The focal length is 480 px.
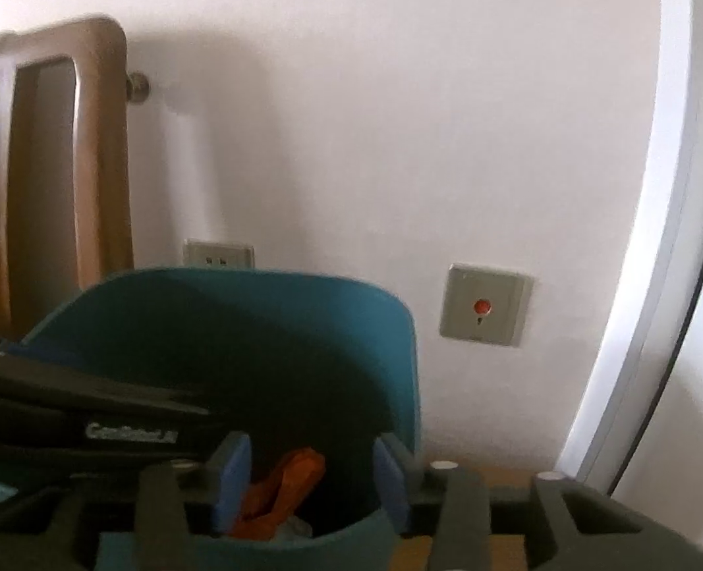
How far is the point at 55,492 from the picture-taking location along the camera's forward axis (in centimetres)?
7.3

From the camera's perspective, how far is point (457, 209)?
536mm

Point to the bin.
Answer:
[259,342]

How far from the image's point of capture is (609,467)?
0.48 metres

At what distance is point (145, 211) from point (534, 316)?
49.7cm

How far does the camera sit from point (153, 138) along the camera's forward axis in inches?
21.77

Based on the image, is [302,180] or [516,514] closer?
[516,514]

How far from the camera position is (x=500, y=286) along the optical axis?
1.770 feet

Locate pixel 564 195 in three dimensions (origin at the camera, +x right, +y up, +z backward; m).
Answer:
(0.237, 0.102, -0.507)

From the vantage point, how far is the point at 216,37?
50.1 cm

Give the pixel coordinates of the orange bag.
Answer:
(285, 494)

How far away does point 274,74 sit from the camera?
1.677 feet

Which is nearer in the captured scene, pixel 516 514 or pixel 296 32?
pixel 516 514

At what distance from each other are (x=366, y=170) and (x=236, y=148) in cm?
15.2

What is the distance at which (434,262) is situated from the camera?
56.1cm

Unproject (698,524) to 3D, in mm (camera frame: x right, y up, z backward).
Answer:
(289, -185, -293)

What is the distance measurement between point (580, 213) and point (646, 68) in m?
0.19

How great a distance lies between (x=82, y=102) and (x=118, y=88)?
0.04m
